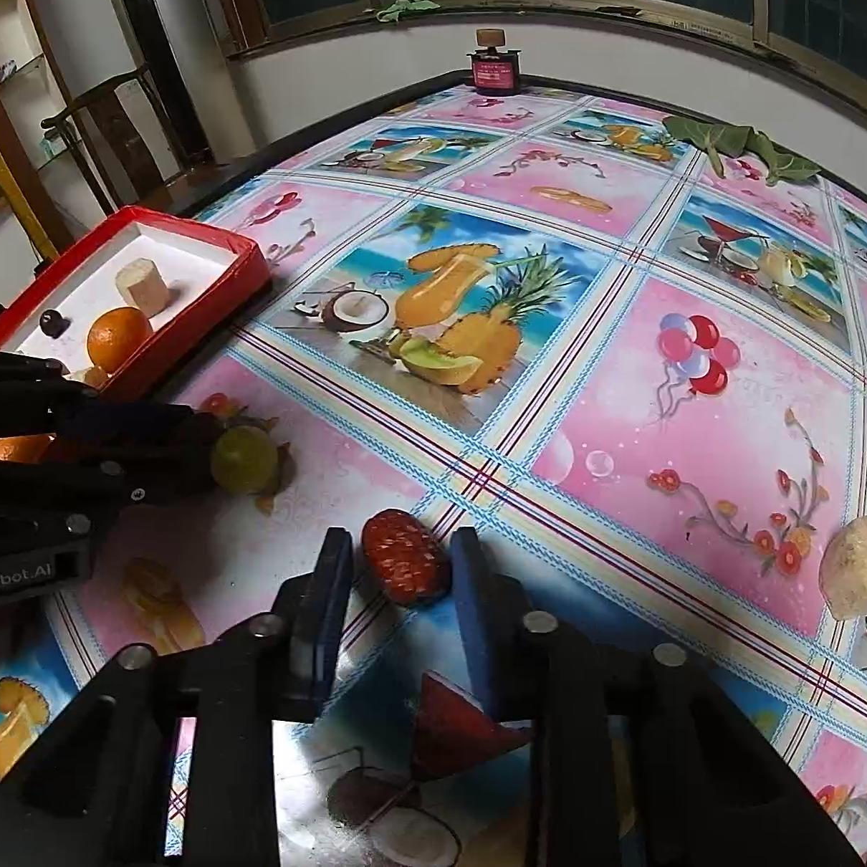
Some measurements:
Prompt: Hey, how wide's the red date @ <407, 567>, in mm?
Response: Around 20 mm.

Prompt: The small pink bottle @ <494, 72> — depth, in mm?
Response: Around 386 mm.

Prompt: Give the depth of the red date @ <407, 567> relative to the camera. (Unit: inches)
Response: Around 4.4 in.

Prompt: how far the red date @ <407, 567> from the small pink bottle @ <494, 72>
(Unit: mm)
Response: Around 546 mm.

